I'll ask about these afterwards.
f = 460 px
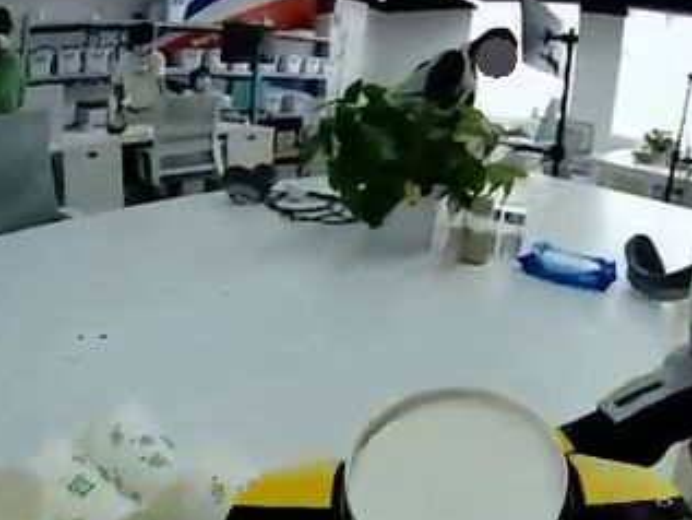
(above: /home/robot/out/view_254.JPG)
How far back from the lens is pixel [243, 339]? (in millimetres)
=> 546
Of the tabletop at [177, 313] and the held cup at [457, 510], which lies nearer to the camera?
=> held cup
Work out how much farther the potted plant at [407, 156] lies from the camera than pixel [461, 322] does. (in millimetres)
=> 155
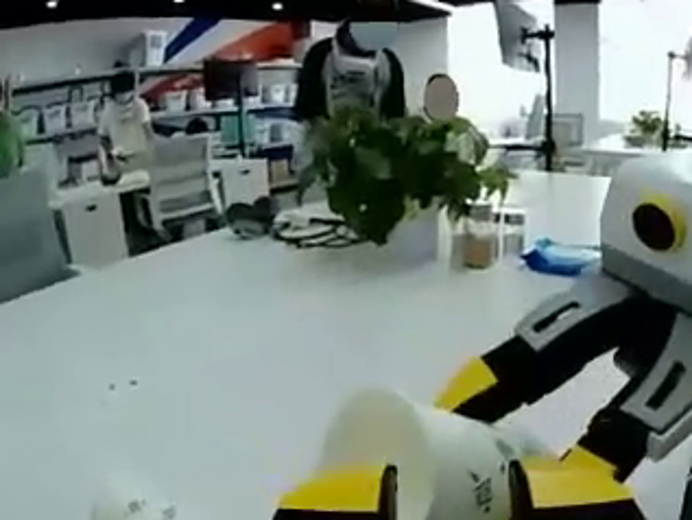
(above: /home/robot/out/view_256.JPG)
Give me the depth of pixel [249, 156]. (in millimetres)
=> 4157
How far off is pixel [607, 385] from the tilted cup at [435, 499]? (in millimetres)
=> 414
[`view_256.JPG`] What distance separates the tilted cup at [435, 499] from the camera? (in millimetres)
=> 122
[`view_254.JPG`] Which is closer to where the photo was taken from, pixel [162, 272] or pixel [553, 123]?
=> pixel [162, 272]
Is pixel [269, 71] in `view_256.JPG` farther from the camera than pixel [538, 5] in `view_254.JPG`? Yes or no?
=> Yes
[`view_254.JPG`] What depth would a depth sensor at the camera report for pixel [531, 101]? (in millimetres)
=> 4758
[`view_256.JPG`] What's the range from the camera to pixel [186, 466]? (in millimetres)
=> 399
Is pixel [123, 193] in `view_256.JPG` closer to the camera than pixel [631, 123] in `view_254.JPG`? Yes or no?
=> Yes
